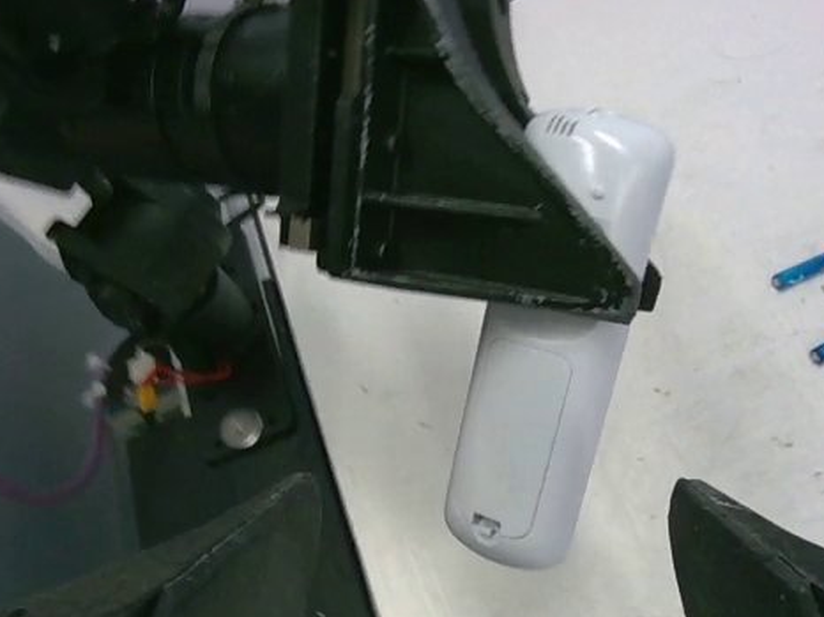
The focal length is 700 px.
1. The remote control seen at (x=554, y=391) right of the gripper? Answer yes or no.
yes
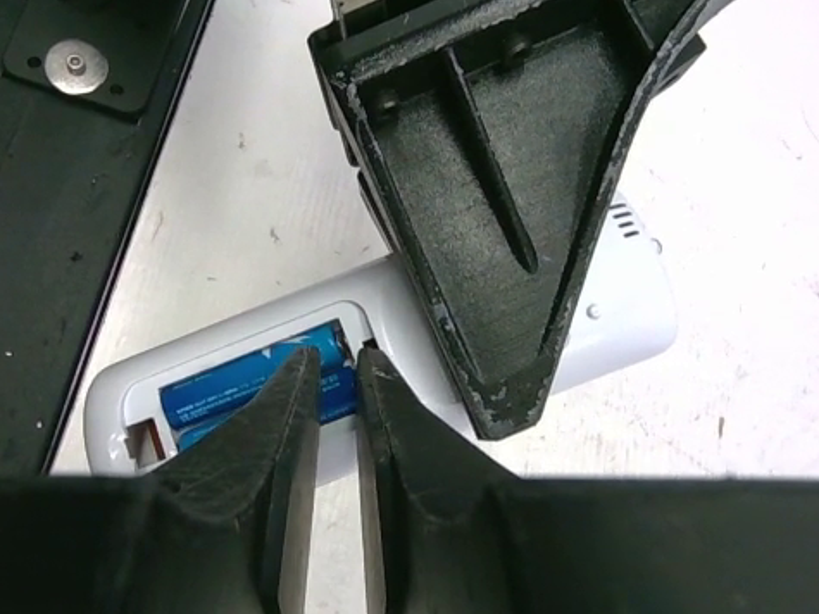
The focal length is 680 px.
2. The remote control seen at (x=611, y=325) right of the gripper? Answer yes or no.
yes
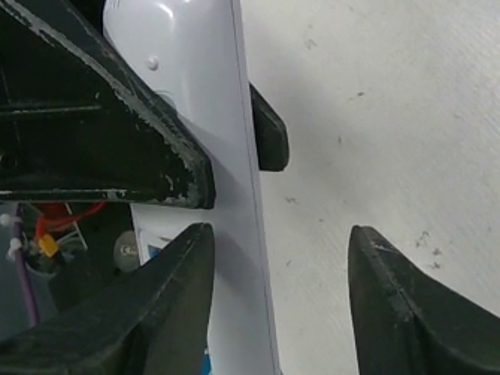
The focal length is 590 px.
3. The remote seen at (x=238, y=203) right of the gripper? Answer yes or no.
no
